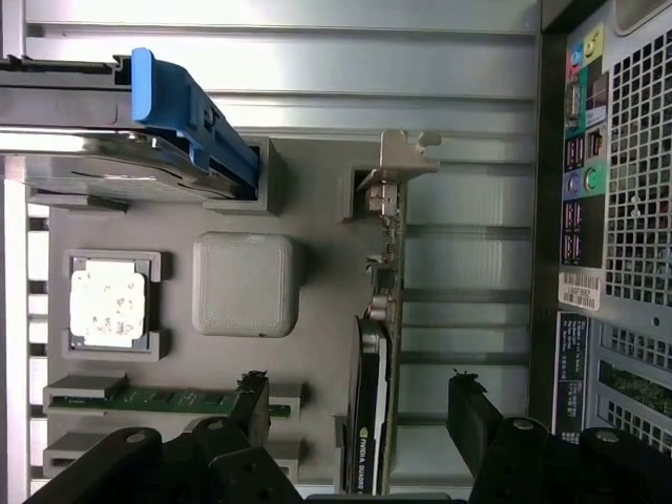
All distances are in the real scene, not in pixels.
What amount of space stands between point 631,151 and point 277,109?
189 millimetres

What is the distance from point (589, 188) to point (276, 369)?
0.670 feet

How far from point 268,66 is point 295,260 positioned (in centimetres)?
18.4

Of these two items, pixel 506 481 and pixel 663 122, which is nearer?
pixel 506 481

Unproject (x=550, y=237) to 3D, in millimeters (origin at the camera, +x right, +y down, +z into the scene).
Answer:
(126, -11, 241)

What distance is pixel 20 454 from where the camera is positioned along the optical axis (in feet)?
0.87

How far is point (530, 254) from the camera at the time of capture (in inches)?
10.02

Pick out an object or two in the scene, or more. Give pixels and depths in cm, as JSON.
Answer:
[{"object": "grey tray", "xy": [316, 211], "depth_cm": 25.3}, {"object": "gpu", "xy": [371, 362], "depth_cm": 17.8}]

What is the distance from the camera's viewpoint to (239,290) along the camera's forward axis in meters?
0.11

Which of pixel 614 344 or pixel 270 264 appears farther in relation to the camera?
pixel 614 344

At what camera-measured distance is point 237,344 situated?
255 millimetres

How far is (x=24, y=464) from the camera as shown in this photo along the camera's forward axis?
0.27m

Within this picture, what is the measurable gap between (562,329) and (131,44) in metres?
0.32

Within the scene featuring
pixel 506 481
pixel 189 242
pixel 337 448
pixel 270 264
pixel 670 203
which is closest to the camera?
pixel 506 481

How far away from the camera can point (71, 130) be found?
103 mm

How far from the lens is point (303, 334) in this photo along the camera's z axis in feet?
0.84

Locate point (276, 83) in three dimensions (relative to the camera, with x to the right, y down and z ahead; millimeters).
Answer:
(-36, -107, 255)

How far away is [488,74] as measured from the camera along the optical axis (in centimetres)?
25.2
